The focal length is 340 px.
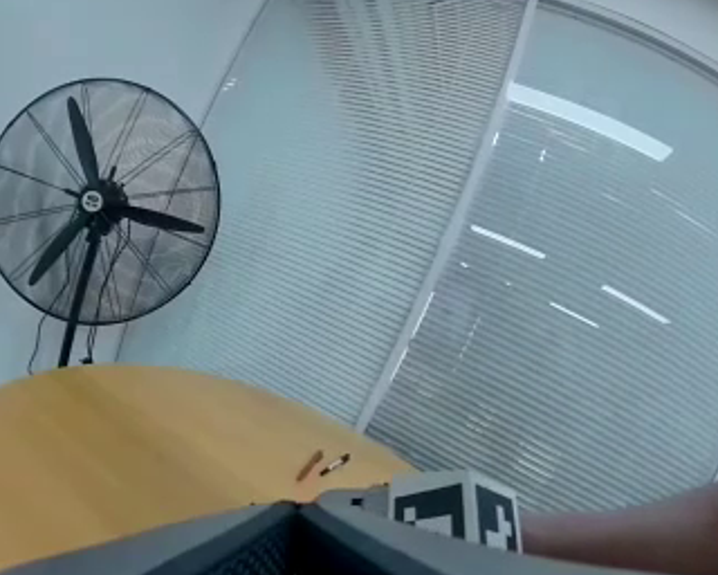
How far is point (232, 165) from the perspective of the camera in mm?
1251

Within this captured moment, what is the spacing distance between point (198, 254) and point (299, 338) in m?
0.436

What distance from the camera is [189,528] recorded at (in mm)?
69

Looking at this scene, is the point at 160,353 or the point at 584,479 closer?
the point at 584,479

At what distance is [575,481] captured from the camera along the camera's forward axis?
2.726ft

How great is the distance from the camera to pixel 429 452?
0.934m

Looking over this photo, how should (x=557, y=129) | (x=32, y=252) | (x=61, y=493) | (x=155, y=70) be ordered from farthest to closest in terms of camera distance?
1. (x=155, y=70)
2. (x=557, y=129)
3. (x=32, y=252)
4. (x=61, y=493)

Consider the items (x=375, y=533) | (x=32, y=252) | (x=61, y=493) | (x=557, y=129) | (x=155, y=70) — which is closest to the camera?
(x=375, y=533)

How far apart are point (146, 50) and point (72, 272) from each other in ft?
3.069

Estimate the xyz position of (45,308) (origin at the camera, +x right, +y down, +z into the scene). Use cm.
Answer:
(-103.6, 3.4, 83.8)

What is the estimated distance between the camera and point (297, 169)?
118.2 cm

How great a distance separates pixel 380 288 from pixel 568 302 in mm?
550

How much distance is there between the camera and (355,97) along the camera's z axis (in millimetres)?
1178

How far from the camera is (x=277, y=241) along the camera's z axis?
1.152 m

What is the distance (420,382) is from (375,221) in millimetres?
516

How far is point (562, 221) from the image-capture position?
0.967 metres

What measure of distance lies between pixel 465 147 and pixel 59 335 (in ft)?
5.485

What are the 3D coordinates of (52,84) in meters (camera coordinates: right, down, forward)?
(-1.017, -0.781, 0.829)

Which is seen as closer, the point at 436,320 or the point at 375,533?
the point at 375,533

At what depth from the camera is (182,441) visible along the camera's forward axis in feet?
1.525

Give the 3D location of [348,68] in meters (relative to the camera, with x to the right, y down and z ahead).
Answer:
(-0.013, -0.828, 1.206)

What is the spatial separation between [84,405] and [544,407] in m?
1.097

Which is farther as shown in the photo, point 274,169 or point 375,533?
point 274,169
